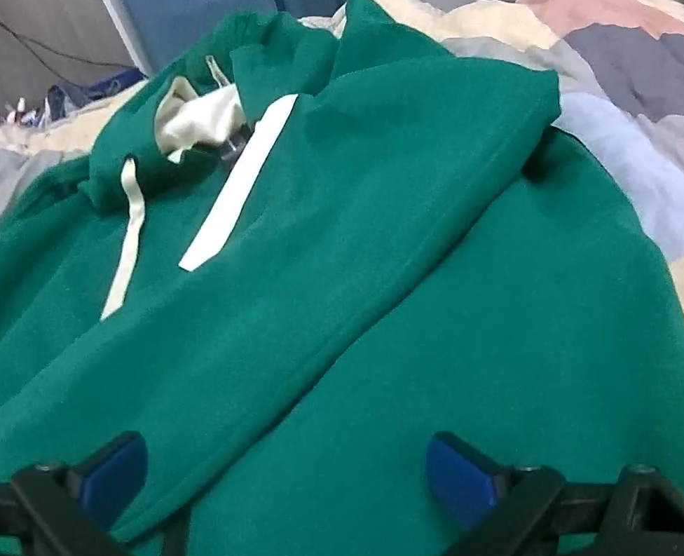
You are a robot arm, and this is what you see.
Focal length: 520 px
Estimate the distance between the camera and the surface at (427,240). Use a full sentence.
Measured from the camera, the surface at (427,240) is 0.258m away.
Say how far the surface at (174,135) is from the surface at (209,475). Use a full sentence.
The direct distance between the surface at (174,135) and the surface at (209,475) works out to 0.327m.
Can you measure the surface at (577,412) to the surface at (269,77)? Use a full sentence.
The surface at (269,77) lies at a distance from the surface at (577,412) of about 0.398m.
